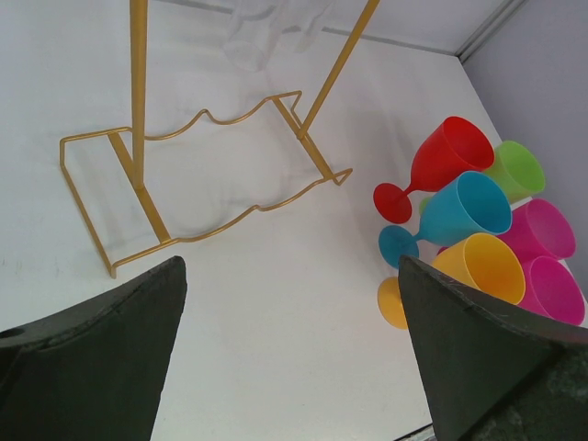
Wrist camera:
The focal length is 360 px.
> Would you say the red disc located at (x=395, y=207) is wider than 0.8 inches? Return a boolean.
True
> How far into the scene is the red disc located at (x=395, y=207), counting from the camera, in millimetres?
585 millimetres.
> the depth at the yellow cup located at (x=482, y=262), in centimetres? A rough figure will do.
42 centimetres.
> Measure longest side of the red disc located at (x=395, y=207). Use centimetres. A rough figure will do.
7 centimetres.
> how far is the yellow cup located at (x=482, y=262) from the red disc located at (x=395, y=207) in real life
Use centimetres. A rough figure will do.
19 centimetres.
